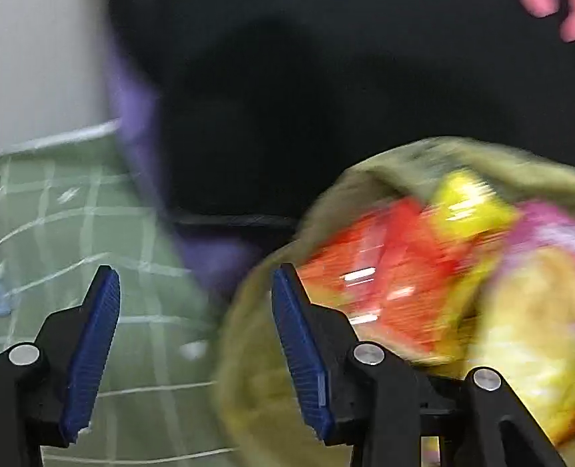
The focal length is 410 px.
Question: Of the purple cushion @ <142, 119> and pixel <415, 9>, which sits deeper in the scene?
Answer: The purple cushion @ <142, 119> is further away.

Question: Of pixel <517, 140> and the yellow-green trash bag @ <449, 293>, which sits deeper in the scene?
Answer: Pixel <517, 140> is further away.

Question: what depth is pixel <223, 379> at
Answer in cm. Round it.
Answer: I'd say 23 centimeters.

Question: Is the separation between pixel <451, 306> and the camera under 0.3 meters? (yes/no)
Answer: Yes.

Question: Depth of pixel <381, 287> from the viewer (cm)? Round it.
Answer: I'd estimate 16 centimeters.

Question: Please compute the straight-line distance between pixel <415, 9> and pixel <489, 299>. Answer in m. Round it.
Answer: approx 0.18 meters

